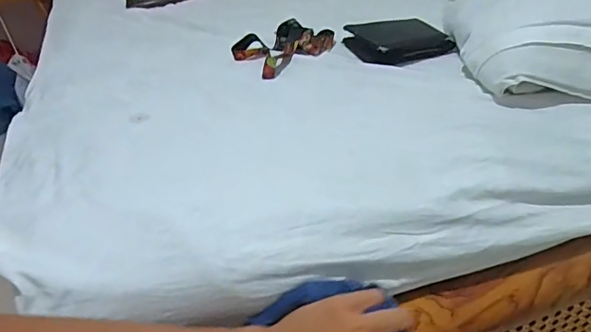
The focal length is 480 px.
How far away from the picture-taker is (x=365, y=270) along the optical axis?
1.229 feet

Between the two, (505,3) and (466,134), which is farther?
(505,3)

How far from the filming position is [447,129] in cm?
43.6

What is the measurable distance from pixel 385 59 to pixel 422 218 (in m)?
0.244

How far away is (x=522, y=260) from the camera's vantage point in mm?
422

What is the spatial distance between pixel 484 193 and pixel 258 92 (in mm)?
263

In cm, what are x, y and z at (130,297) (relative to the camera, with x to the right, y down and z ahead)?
(-12.0, 9.6, 34.9)

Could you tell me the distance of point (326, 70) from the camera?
1.842 ft

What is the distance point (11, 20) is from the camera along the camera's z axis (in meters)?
1.770

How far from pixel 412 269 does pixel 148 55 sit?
0.463 meters

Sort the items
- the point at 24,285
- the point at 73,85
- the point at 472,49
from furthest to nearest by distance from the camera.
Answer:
the point at 73,85
the point at 472,49
the point at 24,285

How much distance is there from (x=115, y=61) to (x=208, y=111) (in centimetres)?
21.8

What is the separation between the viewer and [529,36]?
1.483 ft

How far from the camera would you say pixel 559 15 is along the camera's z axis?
460 millimetres

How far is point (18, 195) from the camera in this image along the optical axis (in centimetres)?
45.4

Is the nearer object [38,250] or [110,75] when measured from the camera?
[38,250]

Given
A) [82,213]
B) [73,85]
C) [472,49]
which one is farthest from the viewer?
[73,85]

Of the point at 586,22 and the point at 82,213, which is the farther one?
the point at 586,22

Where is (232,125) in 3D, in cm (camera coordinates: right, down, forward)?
(-6.2, -4.1, 47.5)

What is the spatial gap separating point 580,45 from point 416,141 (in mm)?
182

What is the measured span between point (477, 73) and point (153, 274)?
1.187 ft

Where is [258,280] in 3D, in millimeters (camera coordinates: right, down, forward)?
(-28, 85, 355)

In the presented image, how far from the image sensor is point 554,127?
0.435m
